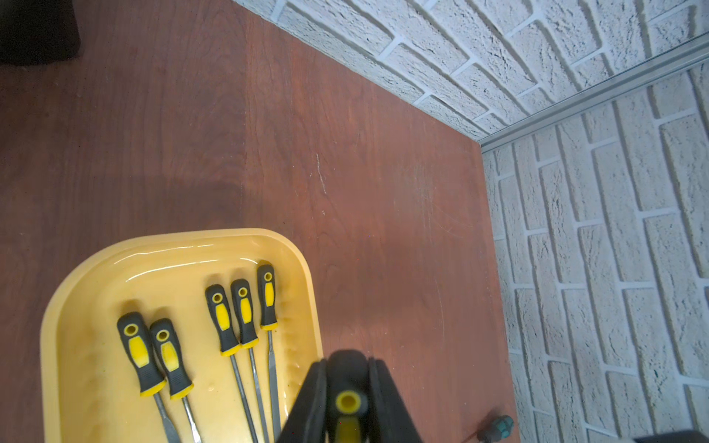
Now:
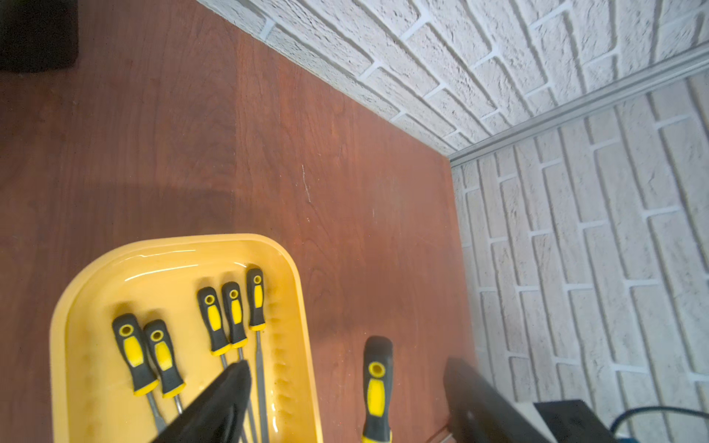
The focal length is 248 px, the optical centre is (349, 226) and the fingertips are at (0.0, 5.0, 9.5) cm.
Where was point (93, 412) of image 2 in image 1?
[100, 413]
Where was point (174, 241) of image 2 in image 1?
[179, 237]
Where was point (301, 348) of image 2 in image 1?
[313, 351]
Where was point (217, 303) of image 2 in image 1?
[226, 302]
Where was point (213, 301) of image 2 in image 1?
[221, 299]
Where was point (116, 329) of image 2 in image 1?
[121, 328]
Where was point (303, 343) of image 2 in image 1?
[315, 346]
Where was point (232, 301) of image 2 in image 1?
[241, 300]
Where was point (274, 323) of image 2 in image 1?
[286, 323]
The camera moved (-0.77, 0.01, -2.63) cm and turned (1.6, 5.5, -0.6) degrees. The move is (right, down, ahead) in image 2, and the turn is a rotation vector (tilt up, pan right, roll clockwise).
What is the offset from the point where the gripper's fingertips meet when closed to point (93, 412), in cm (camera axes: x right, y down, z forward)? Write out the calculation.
In image 1: (100, 413)
Lens distortion: small
Without the rotation = (100, 413) rotated by (-1.6, -5.5, 0.6) degrees = (38, 443)
Disparity in x = 38 - 93 = -55 px
Pixels from centre = 38 - 349 = -311 px
Depth = (focal length * move right - pixels from centre * move ahead) / disparity = (248 * (-0.77) - (-311) * (-2.63)) / (-55) = (-190.96 - 817.93) / (-55) = -1008.89 / (-55) = 18.3 cm
Right of the camera ~ -19.0 cm
Down from the camera ~ 12.9 cm
From the fingertips = (right, down, depth) - fingertips = (-19.0, 12.9, 18.3) - (0.0, 5.0, 9.5) = (-19.0, 7.9, 8.8) cm
Between the fingers? no
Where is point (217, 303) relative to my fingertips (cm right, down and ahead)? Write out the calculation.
In image 1: (226, 302)
Lens distortion: small
Without the rotation = (226, 302) rotated by (-1.6, -5.5, 0.6) degrees = (193, 313)
Disparity in x = 193 - 217 = -24 px
Pixels from centre = 193 - 349 = -156 px
Depth = (focal length * move right - pixels from centre * move ahead) / disparity = (248 * (-0.77) - (-156) * (-2.63)) / (-24) = (-190.96 - 410.28) / (-24) = -601.24 / (-24) = 25.1 cm
Right of the camera ~ -13.4 cm
Down from the camera ~ 7.3 cm
From the fingertips = (right, down, depth) - fingertips = (-13.4, 7.3, 25.1) - (0.0, 5.0, 9.5) = (-13.4, 2.3, 15.6) cm
Between the fingers? no
